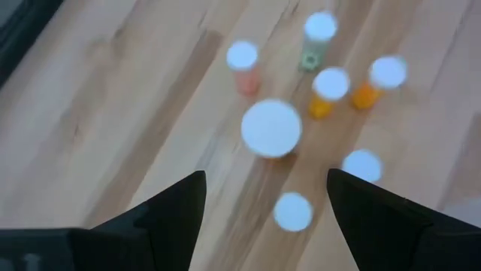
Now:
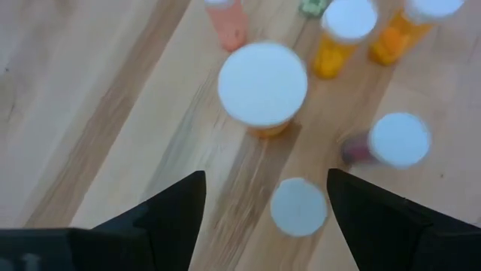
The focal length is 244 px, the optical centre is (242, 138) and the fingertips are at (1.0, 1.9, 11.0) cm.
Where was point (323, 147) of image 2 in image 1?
[314, 171]
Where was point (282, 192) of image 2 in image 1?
[283, 202]
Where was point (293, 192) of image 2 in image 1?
[291, 203]
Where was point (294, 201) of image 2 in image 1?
[291, 208]
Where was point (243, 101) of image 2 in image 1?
[258, 140]
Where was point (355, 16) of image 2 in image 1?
[335, 84]
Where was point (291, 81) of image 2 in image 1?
[289, 129]
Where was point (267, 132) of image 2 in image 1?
[272, 159]
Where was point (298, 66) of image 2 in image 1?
[295, 118]
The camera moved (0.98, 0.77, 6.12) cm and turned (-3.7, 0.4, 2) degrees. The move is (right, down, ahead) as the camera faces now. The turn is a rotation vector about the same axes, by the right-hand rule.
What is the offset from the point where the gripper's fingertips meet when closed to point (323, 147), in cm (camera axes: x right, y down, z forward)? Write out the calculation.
In image 1: (314, 171)
Lens distortion: small, but the shift is too small to rely on once the turn is undone
Depth by eye: about 18.0 cm
Right of the camera = (x - centre x) * depth / focal length = (323 - 242) * 18.0 / 244 = 6.0 cm
Down from the camera = (y - centre y) * depth / focal length = (147 - 138) * 18.0 / 244 = 0.7 cm
Offset = (right, down, depth) - fingertips = (6.0, 0.7, 18.0) - (1.0, 1.9, 11.0) = (5.0, -1.2, 7.0) cm
Between the fingers? no
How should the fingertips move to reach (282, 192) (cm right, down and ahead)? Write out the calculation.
In image 1: (283, 202)
Lens distortion: small
Corrected for the turn = (283, 202) rotated by (3.7, -0.4, -2) degrees = (283, 184)
Disparity in y = 184 - 192 = -8 px, too small to triangulate
Depth by eye: about 11.9 cm
Right of the camera = (x - centre x) * depth / focal length = (282 - 242) * 11.9 / 244 = 2.0 cm
Down from the camera = (y - centre y) * depth / focal length = (192 - 138) * 11.9 / 244 = 2.6 cm
Offset = (right, down, depth) - fingertips = (2.0, 2.6, 11.9) - (1.0, 1.9, 11.0) = (1.0, 0.7, 0.9) cm
Between the fingers? maybe
